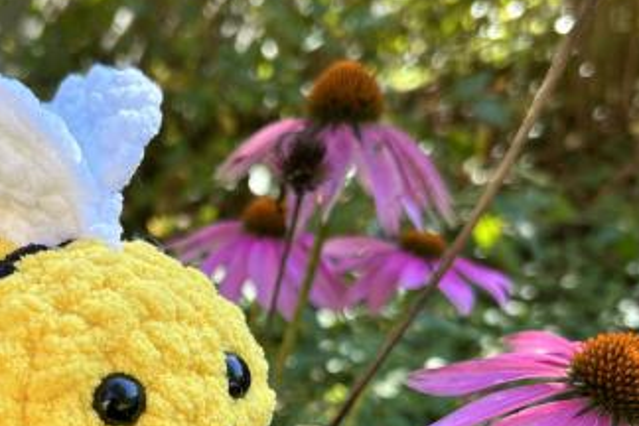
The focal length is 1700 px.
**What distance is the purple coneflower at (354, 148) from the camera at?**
67.0 centimeters

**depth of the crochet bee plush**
46.2 centimeters

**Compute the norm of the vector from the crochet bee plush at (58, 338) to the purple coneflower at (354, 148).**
24.2 centimeters

